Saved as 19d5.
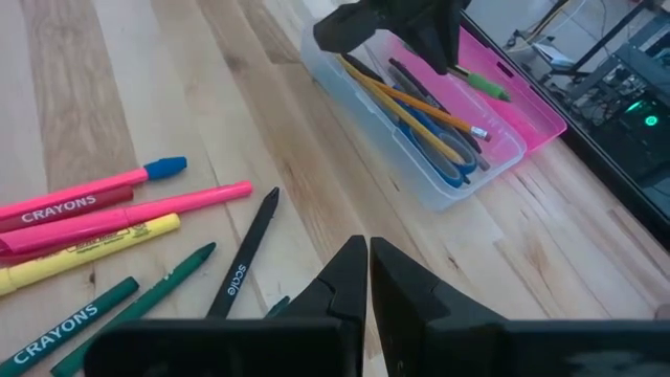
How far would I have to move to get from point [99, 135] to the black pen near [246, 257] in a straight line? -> 12.5cm.
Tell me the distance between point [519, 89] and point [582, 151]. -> 11.5cm.
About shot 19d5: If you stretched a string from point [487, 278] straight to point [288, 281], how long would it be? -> 15.9cm.
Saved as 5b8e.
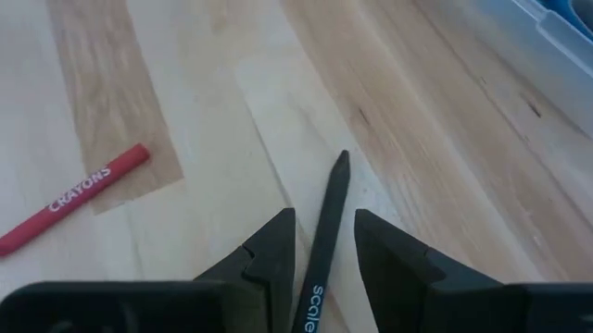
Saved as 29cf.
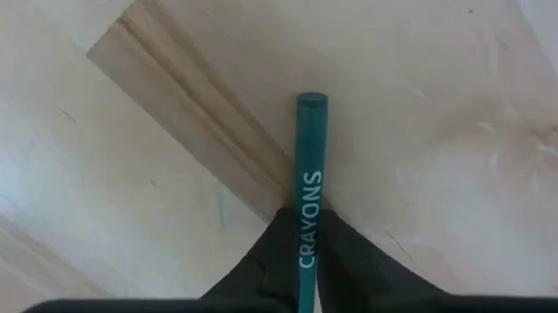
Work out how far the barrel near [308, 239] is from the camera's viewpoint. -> 9.4cm.
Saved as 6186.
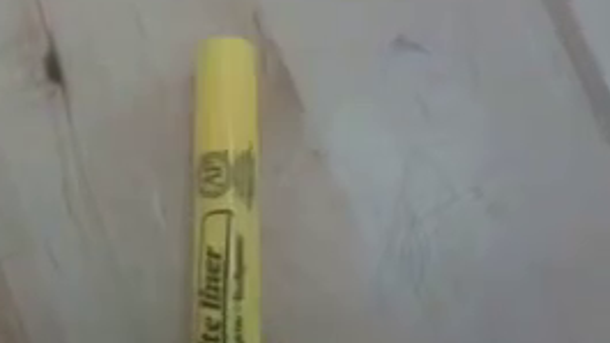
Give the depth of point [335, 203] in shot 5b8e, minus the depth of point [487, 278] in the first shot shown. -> -12.7cm.
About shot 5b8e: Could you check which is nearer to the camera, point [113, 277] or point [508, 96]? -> Point [113, 277].
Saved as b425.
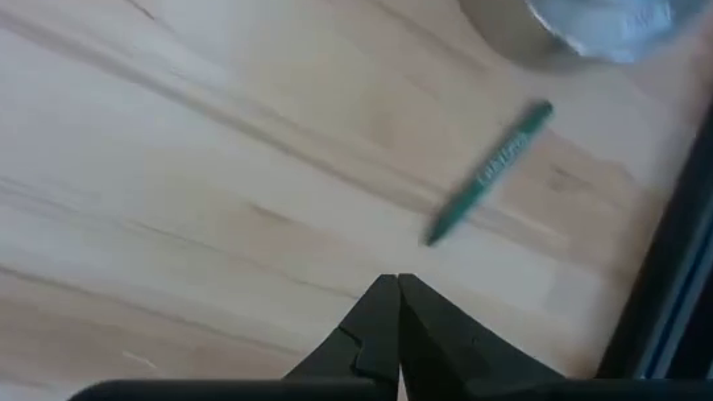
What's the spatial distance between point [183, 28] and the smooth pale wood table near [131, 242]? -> 8.2cm.
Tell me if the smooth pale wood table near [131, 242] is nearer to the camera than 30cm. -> Yes.
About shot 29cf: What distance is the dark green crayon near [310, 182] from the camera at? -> 9.4cm.
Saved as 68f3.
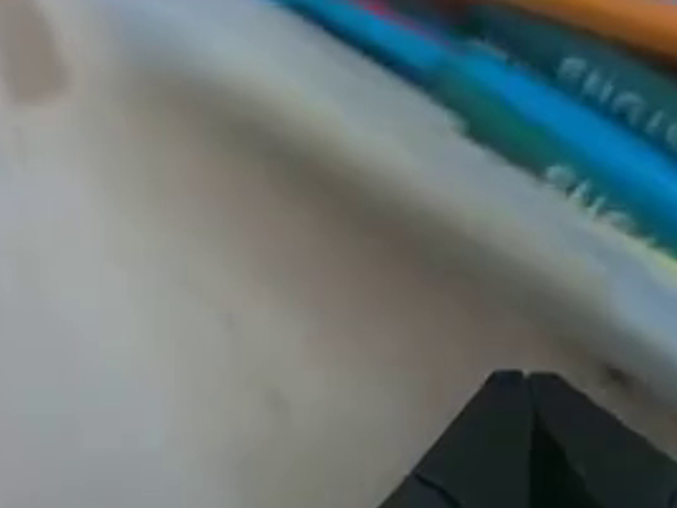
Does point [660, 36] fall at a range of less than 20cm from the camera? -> Yes.
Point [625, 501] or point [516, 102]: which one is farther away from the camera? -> Point [516, 102].
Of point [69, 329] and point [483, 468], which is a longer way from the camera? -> Point [69, 329].
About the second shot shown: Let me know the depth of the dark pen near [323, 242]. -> 13.3cm.
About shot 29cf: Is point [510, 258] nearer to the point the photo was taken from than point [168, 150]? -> No.
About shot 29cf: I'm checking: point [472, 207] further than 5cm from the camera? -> Yes.
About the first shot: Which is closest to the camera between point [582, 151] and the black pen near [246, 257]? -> The black pen near [246, 257].
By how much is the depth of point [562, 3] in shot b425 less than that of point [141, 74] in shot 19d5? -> 8.8cm.
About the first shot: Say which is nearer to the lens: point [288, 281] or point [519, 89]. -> Point [288, 281].
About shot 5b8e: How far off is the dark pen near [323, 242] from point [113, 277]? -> 9.7cm.
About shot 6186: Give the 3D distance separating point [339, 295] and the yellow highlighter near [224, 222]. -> 1.8cm.
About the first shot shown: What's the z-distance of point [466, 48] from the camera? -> 45.6cm.
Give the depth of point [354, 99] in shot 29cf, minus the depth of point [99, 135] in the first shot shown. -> -12.3cm.
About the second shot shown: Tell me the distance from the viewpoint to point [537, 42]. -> 13.9cm.
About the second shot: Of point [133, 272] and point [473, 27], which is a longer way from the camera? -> Point [473, 27].
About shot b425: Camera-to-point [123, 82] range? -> 15.5cm.
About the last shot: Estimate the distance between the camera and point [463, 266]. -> 12.0cm.
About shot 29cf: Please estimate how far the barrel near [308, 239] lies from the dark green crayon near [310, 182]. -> 1.4cm.
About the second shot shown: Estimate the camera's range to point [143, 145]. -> 15.6cm.
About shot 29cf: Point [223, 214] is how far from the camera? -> 10.2cm.
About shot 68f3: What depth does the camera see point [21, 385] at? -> 11.6cm.
